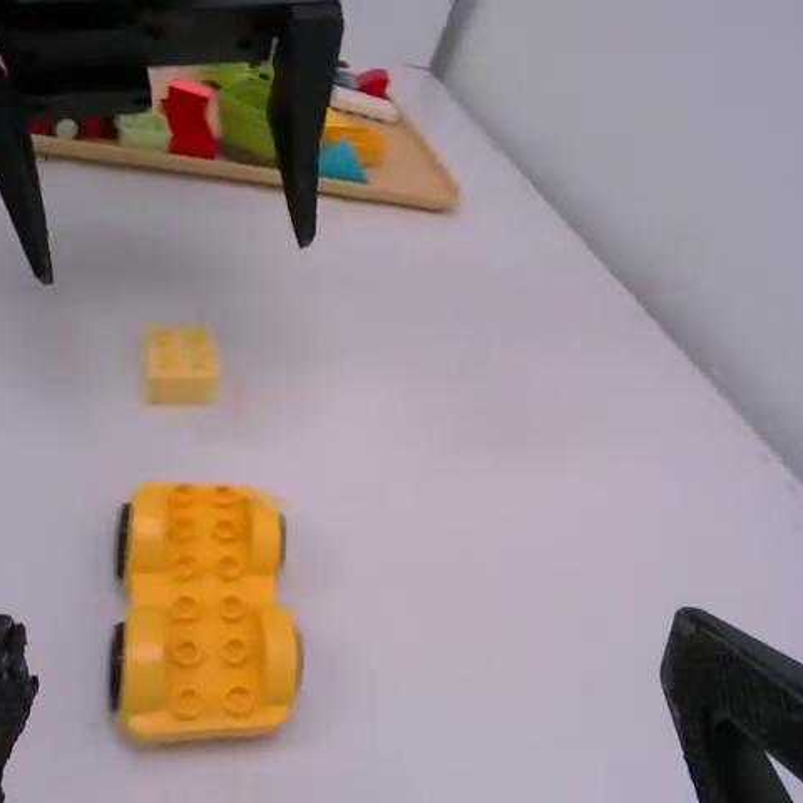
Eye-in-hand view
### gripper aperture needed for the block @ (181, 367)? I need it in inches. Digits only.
1.3

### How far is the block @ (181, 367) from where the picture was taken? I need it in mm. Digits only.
306

